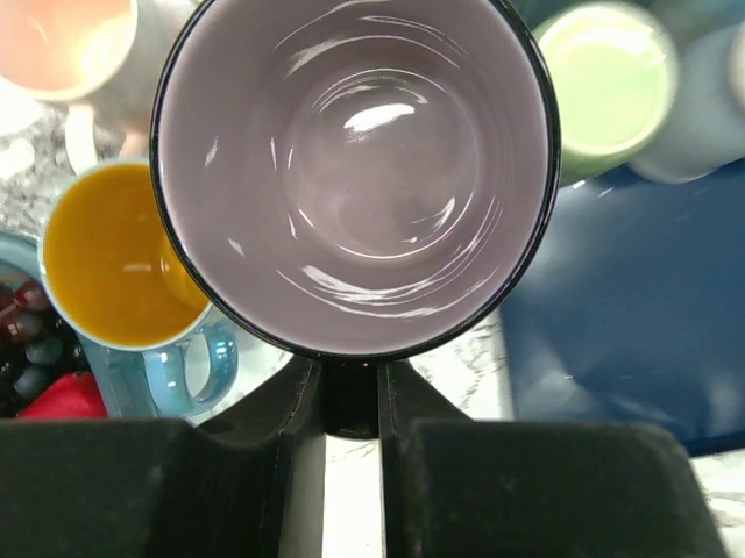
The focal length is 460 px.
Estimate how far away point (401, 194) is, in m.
0.113
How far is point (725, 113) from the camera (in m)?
0.232
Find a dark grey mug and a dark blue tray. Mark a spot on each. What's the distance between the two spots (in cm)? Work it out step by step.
Dark grey mug: at (355, 151), depth ≈ 11.4 cm
Dark blue tray: at (624, 314), depth ≈ 31.5 cm
Gap in the image plane ≈ 18.6 cm
Depth gap = 31.5 - 11.4 = 20.1 cm
Straight-line distance = √(gap in the image plane² + depth gap²) = √(18.6² + 20.1²) = 27.4 cm
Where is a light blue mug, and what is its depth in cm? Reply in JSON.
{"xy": [164, 357], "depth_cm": 21.5}
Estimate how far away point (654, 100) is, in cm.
22.1
